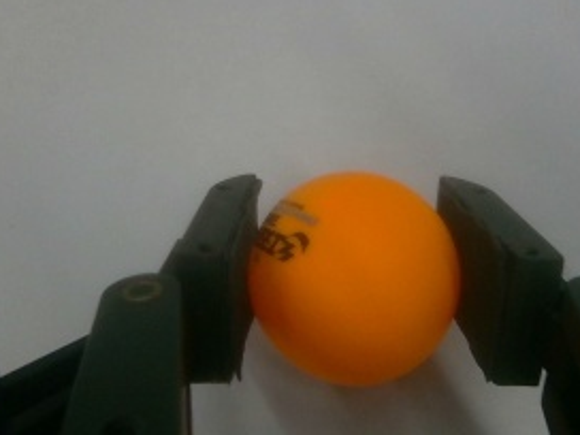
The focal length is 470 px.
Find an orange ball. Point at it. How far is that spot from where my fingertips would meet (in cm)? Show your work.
Where the fingertips would meet: pixel (340, 205), depth ~ 11.2 cm
Orange ball: pixel (352, 265), depth ~ 7.5 cm
Ahead = object depth - fingertip depth = 7.5 - 11.2 = -3.7 cm
Right of the fingertips ~ -0.1 cm
Down from the fingertips ~ 0.7 cm
Total distance = sqrt(ahead**2 + right**2 + down**2) = sqrt((-3.7)**2 + (-0.1)**2 + 0.7**2) = 3.8 cm
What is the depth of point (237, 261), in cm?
7.7
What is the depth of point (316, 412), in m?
0.108
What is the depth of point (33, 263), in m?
0.123
